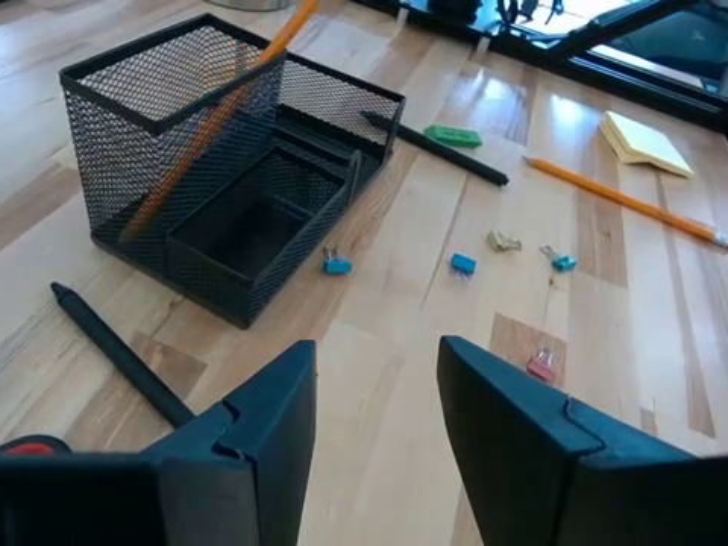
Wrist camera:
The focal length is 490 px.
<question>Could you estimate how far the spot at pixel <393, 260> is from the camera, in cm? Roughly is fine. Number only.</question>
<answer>32</answer>
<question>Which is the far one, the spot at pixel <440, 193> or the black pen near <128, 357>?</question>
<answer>spot at pixel <440, 193></answer>
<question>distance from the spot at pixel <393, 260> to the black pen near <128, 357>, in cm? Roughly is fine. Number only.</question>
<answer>17</answer>
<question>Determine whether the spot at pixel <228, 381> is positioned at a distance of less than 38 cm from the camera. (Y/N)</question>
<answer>Y.</answer>
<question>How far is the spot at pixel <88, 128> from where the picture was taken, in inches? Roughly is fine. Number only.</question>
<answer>8</answer>
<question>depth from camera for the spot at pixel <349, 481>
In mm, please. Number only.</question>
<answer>213</answer>
